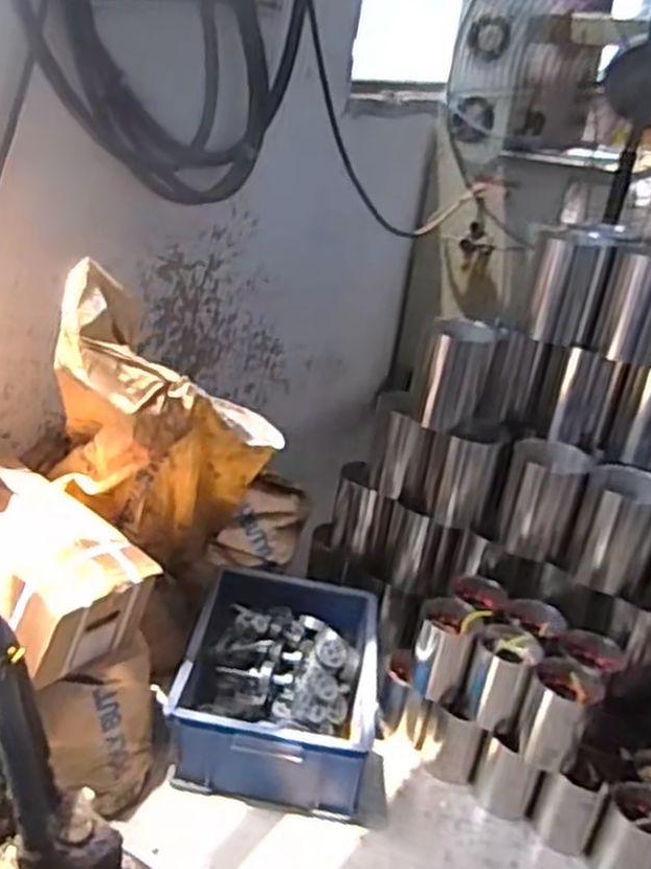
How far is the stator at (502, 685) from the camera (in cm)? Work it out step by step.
Edges: (520, 628), (476, 723)
True size ≈ 16.1 cm
Size in the image = √((520 - 476)² + (723 - 628)²) = 105 px
Focal length ≈ 840 px
Distance from the camera = focal length × true size / size in the image = 840 × 16.1 / 105 = 128.8 cm
